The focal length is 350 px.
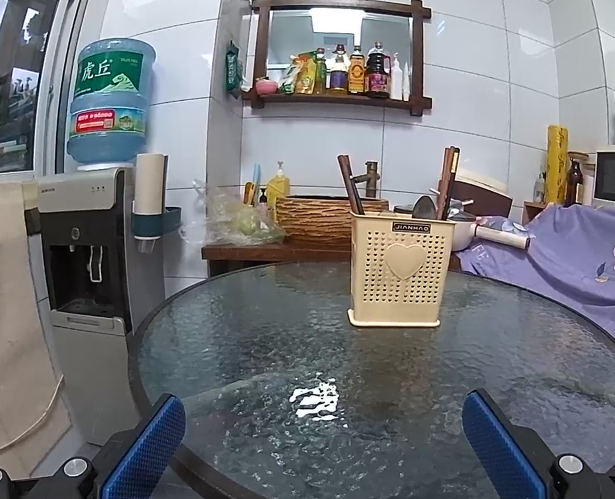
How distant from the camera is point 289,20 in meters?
1.326

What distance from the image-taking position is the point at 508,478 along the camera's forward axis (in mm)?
64

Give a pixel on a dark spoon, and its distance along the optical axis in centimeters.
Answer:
[422, 206], 50.0 centimeters

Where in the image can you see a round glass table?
(269, 343)

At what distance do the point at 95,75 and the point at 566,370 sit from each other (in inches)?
48.55

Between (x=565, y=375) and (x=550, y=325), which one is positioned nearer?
(x=565, y=375)

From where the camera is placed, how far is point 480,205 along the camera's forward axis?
3.835 ft

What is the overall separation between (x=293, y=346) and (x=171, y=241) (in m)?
0.841

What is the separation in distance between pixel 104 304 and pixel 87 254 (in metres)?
0.159

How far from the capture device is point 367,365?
1.210 feet

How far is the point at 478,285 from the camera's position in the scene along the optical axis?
71.0 cm

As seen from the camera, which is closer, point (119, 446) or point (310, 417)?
point (119, 446)

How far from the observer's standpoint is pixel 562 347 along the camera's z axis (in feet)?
1.292

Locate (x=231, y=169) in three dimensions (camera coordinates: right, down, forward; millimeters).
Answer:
(-301, -322, 1332)

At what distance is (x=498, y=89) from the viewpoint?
1.305 m

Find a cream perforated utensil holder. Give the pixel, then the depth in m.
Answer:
[401, 275], 0.461 m

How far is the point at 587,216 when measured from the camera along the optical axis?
3.052 feet

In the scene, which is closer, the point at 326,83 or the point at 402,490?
the point at 402,490

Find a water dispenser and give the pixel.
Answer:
(91, 254)

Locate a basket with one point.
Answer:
(320, 216)

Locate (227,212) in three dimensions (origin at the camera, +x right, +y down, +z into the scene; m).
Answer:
(-0.259, -0.124, 1.098)

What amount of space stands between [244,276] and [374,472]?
0.563 metres
